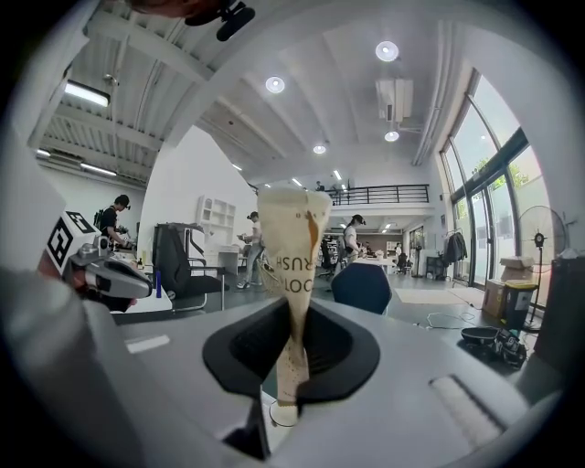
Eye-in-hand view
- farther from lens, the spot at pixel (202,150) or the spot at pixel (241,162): the spot at pixel (241,162)
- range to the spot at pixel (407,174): 469 cm
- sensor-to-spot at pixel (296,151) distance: 689 cm
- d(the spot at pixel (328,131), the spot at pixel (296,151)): 217 cm
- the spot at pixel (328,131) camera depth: 526 cm
